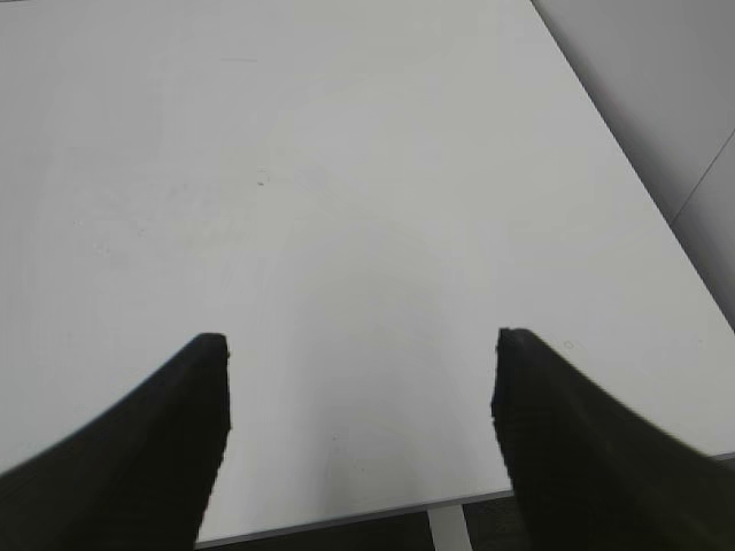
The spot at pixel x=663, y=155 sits 18 inches from the camera.
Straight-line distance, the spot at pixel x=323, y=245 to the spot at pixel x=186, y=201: 4 inches.
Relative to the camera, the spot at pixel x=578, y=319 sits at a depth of 14 inches.
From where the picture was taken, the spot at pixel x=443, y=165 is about 18 inches away.
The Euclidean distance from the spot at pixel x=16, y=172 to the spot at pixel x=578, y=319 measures 17 inches.
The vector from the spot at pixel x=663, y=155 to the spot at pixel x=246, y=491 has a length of 15 inches.
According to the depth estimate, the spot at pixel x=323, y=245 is 16 inches from the camera.
